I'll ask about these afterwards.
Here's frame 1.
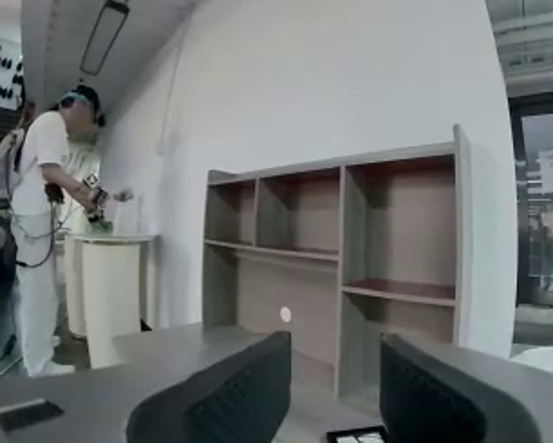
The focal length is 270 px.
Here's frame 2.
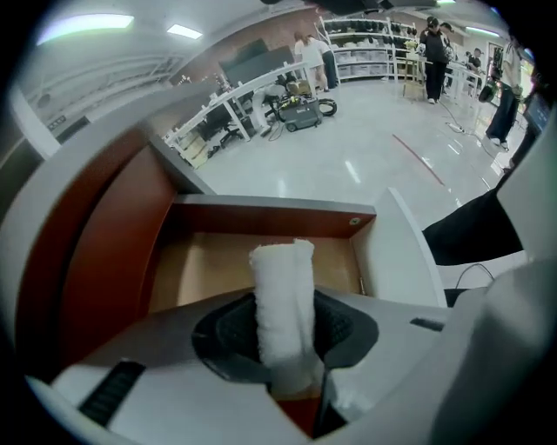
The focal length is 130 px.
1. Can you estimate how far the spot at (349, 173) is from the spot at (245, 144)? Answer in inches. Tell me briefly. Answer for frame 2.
Around 67.2 inches, point to point.
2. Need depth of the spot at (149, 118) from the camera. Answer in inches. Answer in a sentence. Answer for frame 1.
It's 87.3 inches away.
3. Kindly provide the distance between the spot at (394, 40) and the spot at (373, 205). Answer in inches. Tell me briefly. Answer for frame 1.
~19.5 inches
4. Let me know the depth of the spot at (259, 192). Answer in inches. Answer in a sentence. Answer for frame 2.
It's 46.1 inches away.
